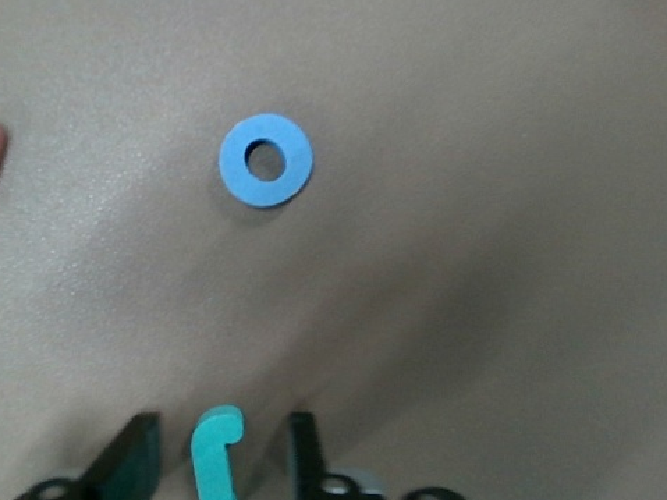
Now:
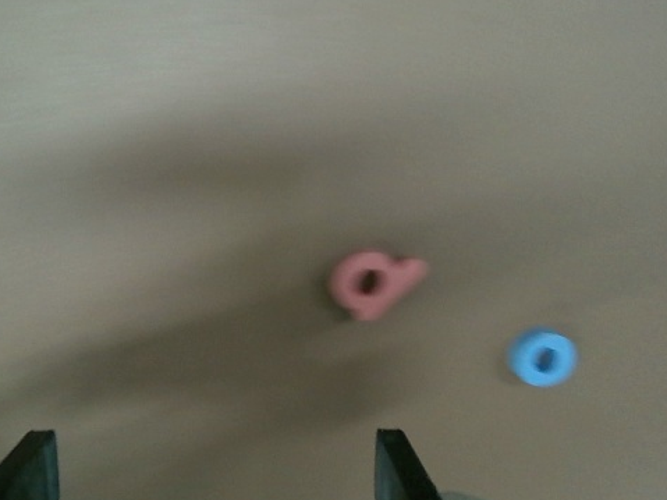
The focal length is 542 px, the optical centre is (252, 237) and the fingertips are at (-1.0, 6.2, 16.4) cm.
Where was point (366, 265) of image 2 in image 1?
out of view
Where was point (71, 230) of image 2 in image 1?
out of view
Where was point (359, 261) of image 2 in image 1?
out of view
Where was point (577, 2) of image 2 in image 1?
out of view
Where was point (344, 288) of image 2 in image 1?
out of view
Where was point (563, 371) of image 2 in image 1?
[297, 166]
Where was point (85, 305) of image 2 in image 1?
out of view
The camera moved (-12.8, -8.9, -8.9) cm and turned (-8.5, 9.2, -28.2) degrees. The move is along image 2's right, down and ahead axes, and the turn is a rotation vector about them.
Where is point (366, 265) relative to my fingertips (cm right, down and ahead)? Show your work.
Same point in image 1: out of view, so can't triangulate
Estimated depth ≈ 20.9 cm
Right of the camera = (x − centre x) × depth ÷ focal length = (366 − 252) × 20.9 ÷ 542 = 4.4 cm
Down from the camera = (y − centre y) × depth ÷ focal length = (265 − 237) × 20.9 ÷ 542 = 1.1 cm
From the fingertips = (right, down, depth) − fingertips = (4.4, 1.1, 20.9) − (-1.0, 6.2, 16.4) = (5.4, -5.1, 4.5) cm
If I closed now, would that point be between the fingertips? no
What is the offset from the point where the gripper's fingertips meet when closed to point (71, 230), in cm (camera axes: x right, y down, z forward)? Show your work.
Same point in image 1: out of view, so can't triangulate
Estimated depth ≈ 20.0 cm
Right of the camera = (x − centre x) × depth ÷ focal length = (71 − 252) × 20.0 ÷ 542 = -6.7 cm
Down from the camera = (y − centre y) × depth ÷ focal length = (230 − 237) × 20.0 ÷ 542 = -0.3 cm
From the fingertips = (right, down, depth) − fingertips = (-6.7, -0.3, 20.0) − (-1.0, 6.2, 16.4) = (-5.7, -6.5, 3.6) cm
If I closed now, would that point be between the fingertips? no
